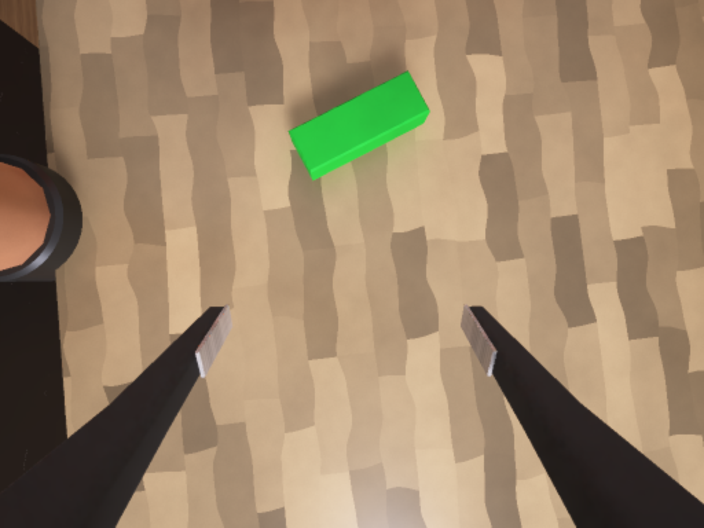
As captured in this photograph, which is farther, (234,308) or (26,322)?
(26,322)

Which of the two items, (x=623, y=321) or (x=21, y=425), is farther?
(x=21, y=425)

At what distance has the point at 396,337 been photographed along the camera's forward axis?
9.83 inches

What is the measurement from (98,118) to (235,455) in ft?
0.908

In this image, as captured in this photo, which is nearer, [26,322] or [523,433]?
[523,433]

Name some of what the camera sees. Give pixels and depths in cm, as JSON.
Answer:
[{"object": "block", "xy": [359, 125], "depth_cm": 23.2}]

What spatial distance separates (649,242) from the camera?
0.260m

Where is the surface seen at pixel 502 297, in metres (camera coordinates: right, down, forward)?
(0.119, 0.027, 0.254)

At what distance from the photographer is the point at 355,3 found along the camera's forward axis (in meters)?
0.258

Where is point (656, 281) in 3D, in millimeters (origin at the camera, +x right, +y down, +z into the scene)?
(245, 14, 259)

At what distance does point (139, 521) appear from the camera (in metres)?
0.238

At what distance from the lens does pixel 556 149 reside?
260 mm

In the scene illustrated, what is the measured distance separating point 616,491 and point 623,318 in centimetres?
25.2

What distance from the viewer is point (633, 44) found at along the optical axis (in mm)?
266

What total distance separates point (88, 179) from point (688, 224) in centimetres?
47.5

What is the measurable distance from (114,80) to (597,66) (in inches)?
15.13

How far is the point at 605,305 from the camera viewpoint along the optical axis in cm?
25.7

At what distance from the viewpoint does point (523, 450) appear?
250 millimetres
